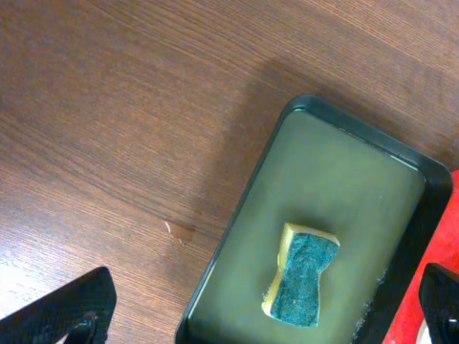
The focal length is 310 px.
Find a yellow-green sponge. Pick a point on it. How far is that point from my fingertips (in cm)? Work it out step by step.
Where the fingertips would meet: at (266, 282), depth ≈ 9.5 cm
Yellow-green sponge: at (308, 247), depth ≈ 30.1 cm
Forward = object depth - fingertip depth = 30.1 - 9.5 = 20.6 cm
Right of the fingertips ≈ 3.8 cm
Down from the fingertips ≈ 3.8 cm
Total distance = sqrt(forward^2 + right^2 + down^2) = sqrt(20.6^2 + 3.8^2 + 3.8^2) = 21.3 cm
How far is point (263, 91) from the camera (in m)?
0.322
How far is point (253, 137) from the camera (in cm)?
32.1
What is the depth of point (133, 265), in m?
0.310
